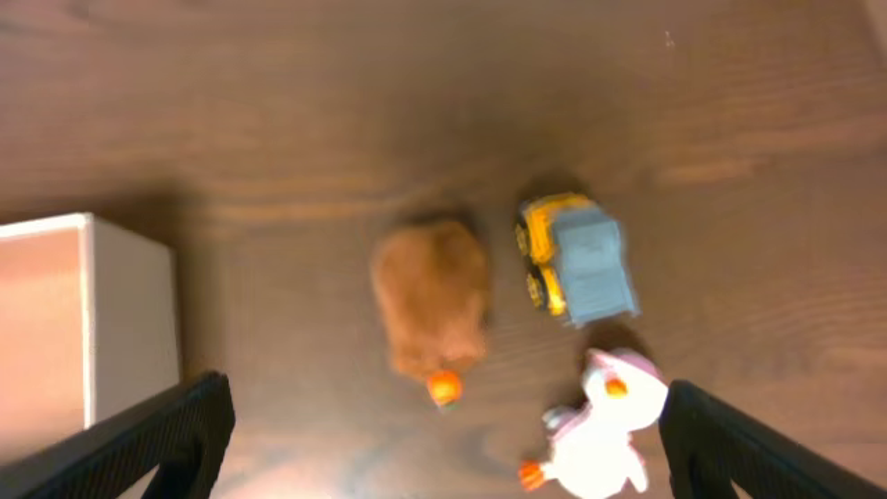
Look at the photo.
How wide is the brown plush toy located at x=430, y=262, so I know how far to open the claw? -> About 71 mm, judging by the image.
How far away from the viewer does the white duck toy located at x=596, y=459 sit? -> Maybe 314 mm.
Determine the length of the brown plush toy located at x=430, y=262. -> I'd guess 125 mm.
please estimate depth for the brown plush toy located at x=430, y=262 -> Roughly 293 mm from the viewpoint.
